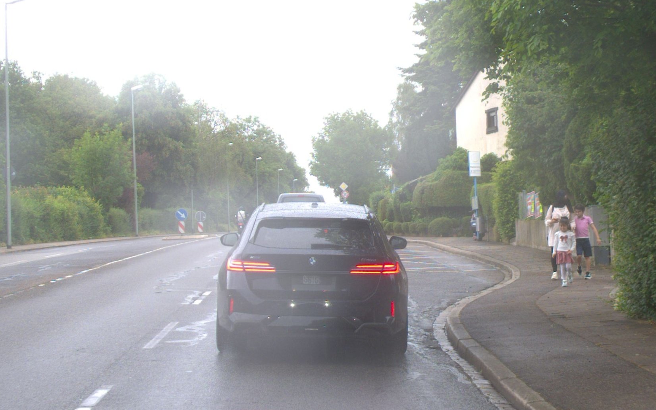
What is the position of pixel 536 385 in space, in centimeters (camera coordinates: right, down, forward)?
(171, 147, 1118)

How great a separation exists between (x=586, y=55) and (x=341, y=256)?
201 inches

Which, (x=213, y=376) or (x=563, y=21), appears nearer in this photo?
(x=213, y=376)

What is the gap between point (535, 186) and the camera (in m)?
44.6

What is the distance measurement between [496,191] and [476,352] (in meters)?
35.6

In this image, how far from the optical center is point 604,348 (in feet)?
42.9

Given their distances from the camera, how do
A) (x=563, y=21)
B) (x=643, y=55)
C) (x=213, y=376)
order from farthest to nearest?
(x=643, y=55) > (x=563, y=21) > (x=213, y=376)

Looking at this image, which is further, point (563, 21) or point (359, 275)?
point (563, 21)

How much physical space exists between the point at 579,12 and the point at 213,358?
18.4 feet

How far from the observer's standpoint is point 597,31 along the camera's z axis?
15.0 metres

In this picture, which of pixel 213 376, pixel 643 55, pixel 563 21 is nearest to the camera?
pixel 213 376

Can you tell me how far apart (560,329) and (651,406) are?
5.32 m

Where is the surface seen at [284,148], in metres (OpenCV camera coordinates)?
(-0.40, -0.51, 12.40)

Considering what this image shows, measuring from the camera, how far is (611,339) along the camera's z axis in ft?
45.6

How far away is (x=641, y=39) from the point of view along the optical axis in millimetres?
15256

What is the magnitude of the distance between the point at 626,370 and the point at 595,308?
6.08m

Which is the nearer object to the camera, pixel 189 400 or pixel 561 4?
pixel 189 400

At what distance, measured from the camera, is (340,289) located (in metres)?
12.3

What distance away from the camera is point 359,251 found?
487 inches

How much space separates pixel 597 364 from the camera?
39.6ft

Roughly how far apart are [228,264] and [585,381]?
11.1 feet

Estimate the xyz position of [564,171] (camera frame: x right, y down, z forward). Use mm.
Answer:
(5668, -797, 32705)

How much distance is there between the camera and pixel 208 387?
1216cm
